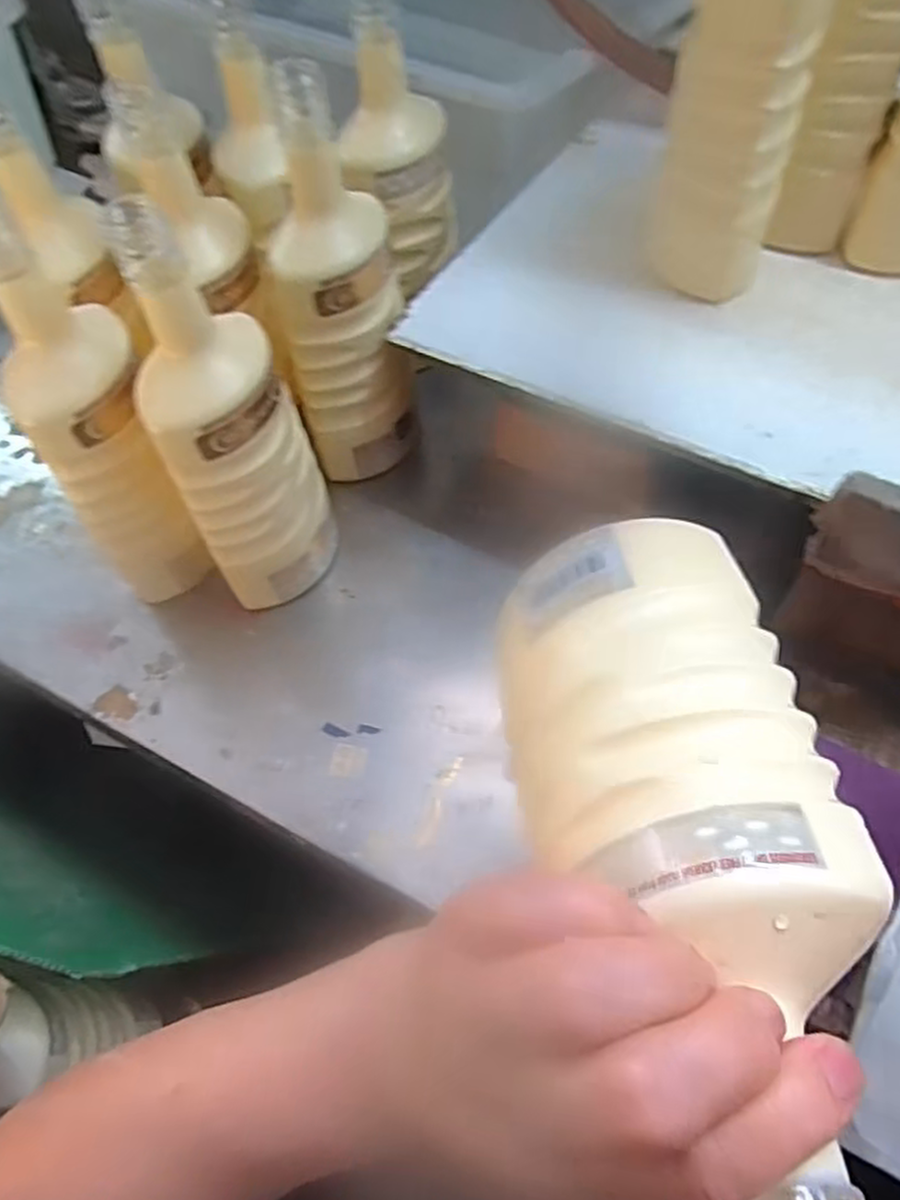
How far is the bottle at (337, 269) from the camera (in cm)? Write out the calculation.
Edge pixels: (286, 58), (375, 478)
Real span ≈ 29.5 cm
Span in the image = sqrt((375 - 286)^2 + (478 - 58)^2) = 429 px
Focal length ≈ 720 px
Distance from the camera = focal length * real span / span in the image = 720 * 29.5 / 429 = 49.5 cm
